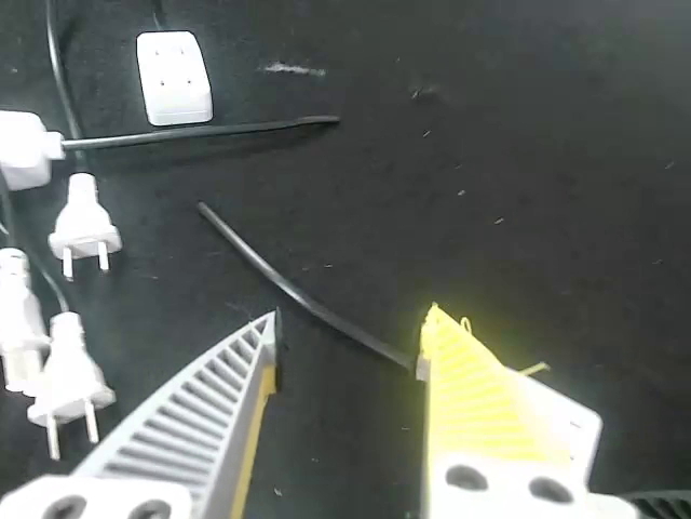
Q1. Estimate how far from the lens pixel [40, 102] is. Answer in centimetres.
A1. roughly 24.1 centimetres

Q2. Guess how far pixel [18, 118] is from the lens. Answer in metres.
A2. roughly 0.209 metres

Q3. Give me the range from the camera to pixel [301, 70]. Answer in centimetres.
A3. roughly 28.0 centimetres

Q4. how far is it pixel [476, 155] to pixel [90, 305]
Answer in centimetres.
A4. roughly 19.9 centimetres

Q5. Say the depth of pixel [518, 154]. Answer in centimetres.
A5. roughly 26.9 centimetres

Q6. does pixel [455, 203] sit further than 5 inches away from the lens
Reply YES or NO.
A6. YES

